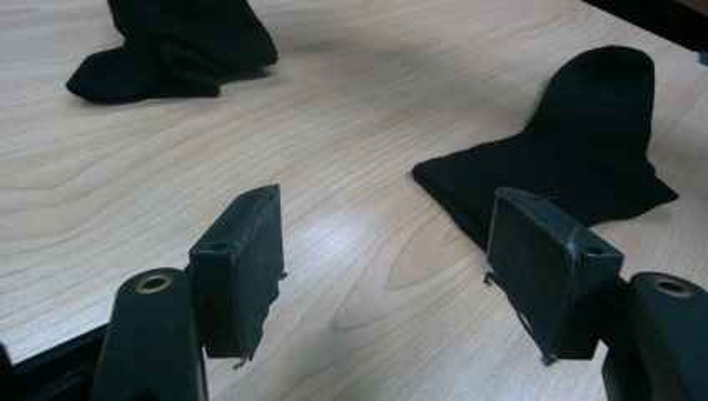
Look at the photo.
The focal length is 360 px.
**Question:** For this image, is the spot at pixel <526, 187> less than 40 cm away from the camera?
**Answer:** yes

**Question:** Please compare the spot at pixel <47, 134> and the spot at pixel <652, 146> and say which is nearer to the camera.
**Answer:** the spot at pixel <47, 134>

**Question:** What's the depth of the spot at pixel <585, 54> in this frame (cm)?
**Answer:** 28.9 cm

**Question:** i need the depth for the spot at pixel <707, 161>
Report lengths in cm.
**Answer:** 25.8 cm

**Question:** what depth is the spot at pixel <371, 127> at
Report lengths in cm.
**Answer:** 20.9 cm

**Question:** How far is the spot at pixel <371, 127> away from the spot at pixel <652, 146> (cm)?
**Answer:** 21.0 cm

**Question:** Estimate the camera's range to the spot at pixel <590, 261>. Report lengths in cm.
**Answer:** 6.6 cm

